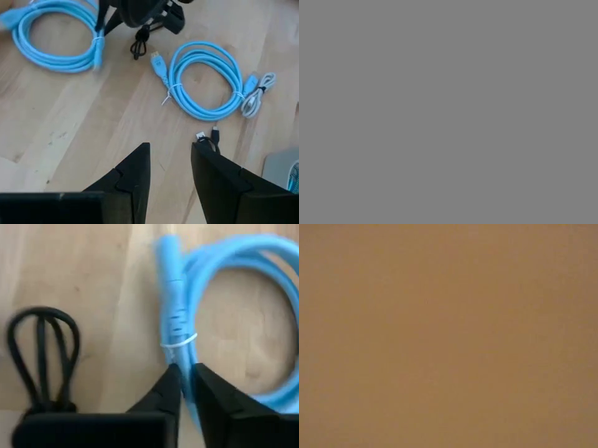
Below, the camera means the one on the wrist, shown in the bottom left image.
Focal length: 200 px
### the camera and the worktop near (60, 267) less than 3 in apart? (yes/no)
No

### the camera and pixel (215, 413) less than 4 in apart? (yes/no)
Yes

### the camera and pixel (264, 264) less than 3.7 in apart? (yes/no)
No

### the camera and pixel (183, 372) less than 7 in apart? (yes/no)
Yes

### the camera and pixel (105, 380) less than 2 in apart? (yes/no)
No

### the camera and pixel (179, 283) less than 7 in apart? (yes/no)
Yes

